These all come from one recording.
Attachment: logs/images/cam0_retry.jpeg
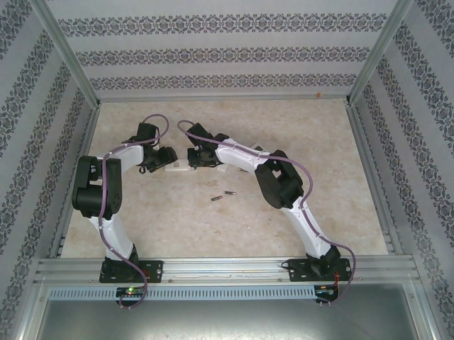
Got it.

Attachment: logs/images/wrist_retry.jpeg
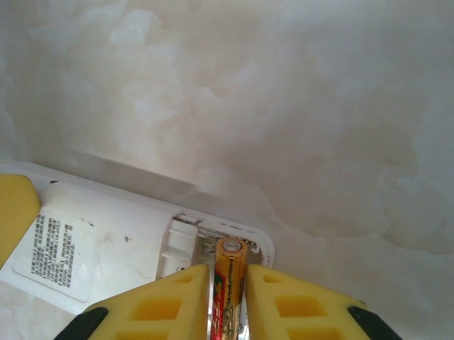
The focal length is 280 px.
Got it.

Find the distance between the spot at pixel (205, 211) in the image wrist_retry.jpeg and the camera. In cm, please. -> 10.8
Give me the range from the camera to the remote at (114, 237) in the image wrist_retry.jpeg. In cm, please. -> 10.1
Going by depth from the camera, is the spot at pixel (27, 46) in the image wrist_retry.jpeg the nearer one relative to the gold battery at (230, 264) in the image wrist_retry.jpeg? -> no
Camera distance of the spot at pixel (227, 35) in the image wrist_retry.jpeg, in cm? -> 10.2
